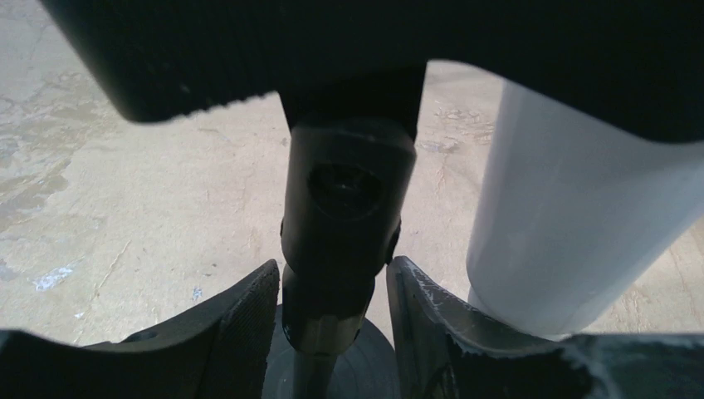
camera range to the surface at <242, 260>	0.244 m
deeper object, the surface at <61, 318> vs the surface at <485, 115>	the surface at <485, 115>
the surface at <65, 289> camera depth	0.215 m
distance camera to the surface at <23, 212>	0.245 m
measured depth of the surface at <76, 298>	0.213 m
